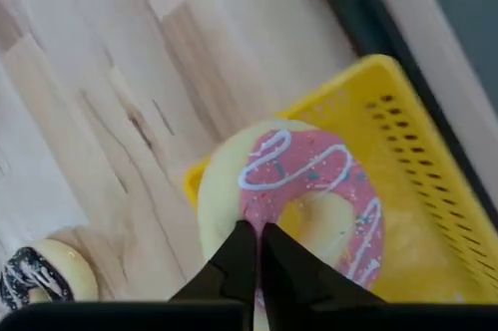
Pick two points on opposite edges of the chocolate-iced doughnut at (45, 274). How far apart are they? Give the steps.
Real size ≈ 7.2 cm
Edges: (0, 278), (90, 267)
Size in the image = √((90 - 0)² + (278 - 267)²) = 91 px
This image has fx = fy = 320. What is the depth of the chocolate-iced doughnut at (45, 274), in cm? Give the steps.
Depth = focal length × real size / size in the image = 320 × 7.2 / 91 = 25.3 cm
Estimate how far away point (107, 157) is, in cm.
24.7
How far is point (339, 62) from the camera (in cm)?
19.4
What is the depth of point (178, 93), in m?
0.22
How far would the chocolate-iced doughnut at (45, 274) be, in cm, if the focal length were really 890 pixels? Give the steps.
Depth = focal length × real size / size in the image = 890 × 7.2 / 91 = 70.4 cm
